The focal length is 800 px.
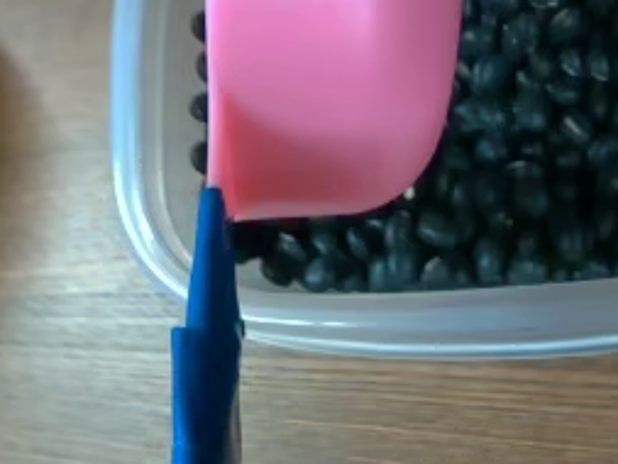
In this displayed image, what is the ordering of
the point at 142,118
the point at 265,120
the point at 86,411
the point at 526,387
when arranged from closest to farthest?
the point at 265,120, the point at 142,118, the point at 526,387, the point at 86,411

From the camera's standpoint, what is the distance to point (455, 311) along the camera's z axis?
153 millimetres

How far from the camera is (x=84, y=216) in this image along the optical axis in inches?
10.90

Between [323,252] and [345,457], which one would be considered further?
[345,457]

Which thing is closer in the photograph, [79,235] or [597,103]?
[597,103]

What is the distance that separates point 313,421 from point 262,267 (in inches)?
2.29

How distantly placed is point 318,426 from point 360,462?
1.6 centimetres

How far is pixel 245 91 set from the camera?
0.382ft

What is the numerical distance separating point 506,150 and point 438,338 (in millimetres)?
63

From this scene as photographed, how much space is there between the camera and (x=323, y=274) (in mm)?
194

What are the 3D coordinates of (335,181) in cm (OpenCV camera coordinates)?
(0.4, -0.8, 12.7)

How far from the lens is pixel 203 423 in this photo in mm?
79

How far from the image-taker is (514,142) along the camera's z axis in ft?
0.65

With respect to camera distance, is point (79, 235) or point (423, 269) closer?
point (423, 269)

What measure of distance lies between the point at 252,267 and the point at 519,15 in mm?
87

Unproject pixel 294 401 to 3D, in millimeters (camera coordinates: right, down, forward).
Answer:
(-5, 51, 237)

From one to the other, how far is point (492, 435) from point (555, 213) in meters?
0.07

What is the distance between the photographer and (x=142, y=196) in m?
0.18

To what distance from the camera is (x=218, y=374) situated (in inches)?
3.24

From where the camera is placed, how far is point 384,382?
0.746ft

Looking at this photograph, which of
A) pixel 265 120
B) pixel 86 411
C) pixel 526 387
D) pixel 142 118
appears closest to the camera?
pixel 265 120

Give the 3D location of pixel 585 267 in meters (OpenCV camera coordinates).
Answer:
(0.058, 0.008, 0.177)

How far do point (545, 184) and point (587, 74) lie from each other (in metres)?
0.03
